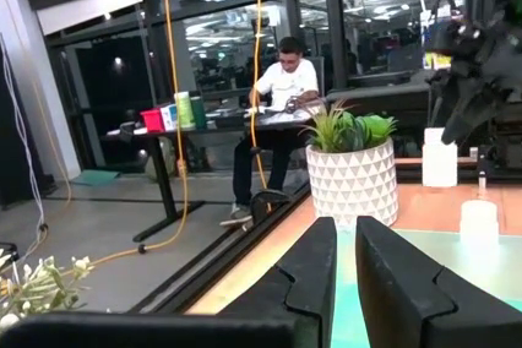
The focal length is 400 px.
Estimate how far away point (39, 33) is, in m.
4.013
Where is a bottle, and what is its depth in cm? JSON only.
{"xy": [439, 155], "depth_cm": 48.0}
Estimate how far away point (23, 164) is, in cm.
384.8
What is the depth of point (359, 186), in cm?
55.1
